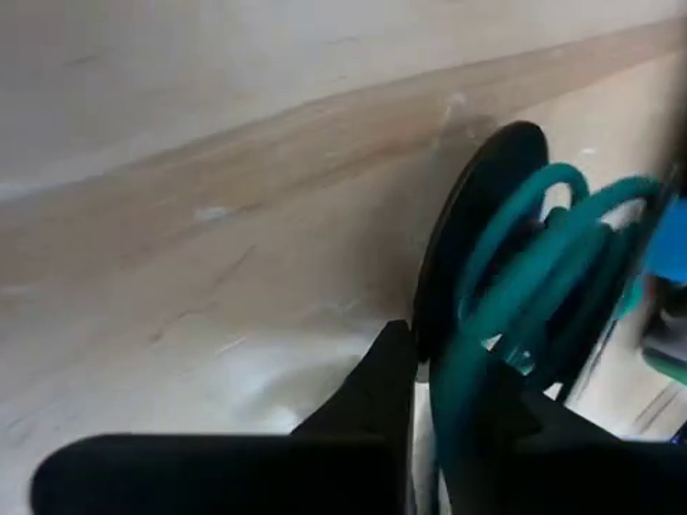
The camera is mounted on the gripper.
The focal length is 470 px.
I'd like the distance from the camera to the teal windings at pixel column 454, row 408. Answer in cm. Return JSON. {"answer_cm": 7}
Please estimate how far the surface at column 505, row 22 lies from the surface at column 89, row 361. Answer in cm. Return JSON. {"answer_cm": 11}
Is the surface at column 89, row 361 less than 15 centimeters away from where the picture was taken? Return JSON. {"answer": true}
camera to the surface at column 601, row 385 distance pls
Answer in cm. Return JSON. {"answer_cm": 24}
